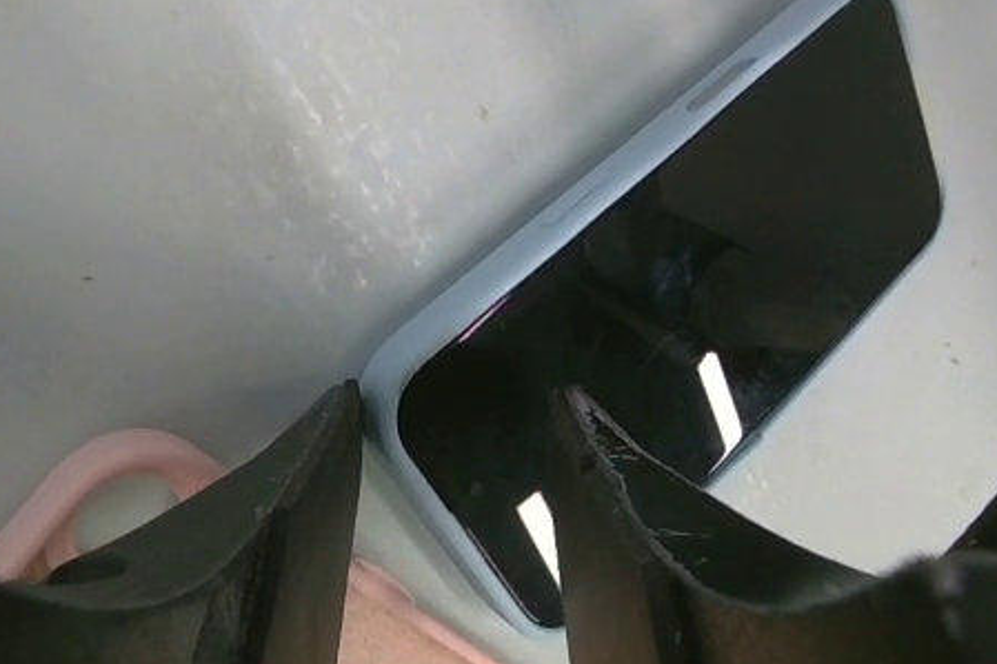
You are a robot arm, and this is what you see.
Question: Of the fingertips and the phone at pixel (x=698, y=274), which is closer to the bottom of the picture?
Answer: the fingertips

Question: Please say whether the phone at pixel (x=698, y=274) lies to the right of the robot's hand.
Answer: yep

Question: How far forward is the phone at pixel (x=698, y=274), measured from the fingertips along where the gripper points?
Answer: 3.2 centimeters

